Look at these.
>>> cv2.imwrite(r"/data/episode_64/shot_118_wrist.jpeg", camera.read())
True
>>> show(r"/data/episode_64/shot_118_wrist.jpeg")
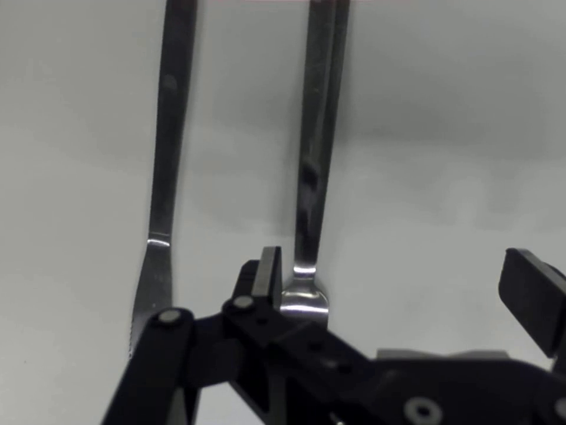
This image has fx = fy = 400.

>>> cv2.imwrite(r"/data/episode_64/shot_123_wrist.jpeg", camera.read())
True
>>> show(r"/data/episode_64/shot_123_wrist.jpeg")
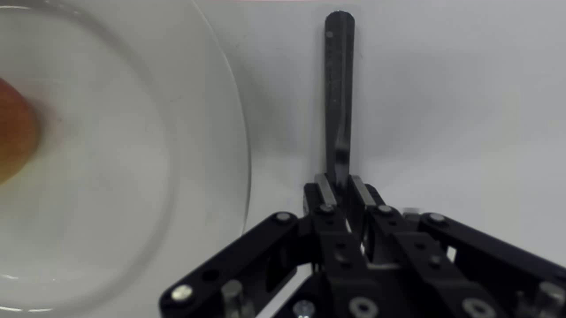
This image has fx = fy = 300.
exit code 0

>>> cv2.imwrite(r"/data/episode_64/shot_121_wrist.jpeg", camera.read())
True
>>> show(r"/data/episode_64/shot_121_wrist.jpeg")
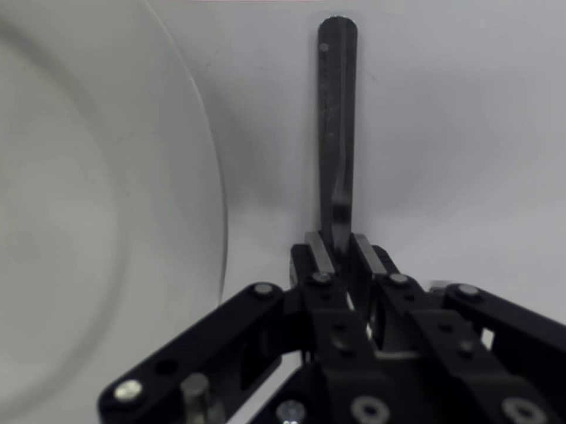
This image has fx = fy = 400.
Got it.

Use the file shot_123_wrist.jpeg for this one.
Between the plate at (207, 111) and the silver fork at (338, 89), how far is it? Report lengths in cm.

Close to 6.8 cm.

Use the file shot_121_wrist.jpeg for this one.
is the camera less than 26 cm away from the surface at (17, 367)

yes

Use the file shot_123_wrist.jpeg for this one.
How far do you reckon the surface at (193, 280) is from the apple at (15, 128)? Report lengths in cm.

Around 12.1 cm.

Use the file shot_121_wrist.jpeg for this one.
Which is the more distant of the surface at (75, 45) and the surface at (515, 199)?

The surface at (515, 199) sits farther back.

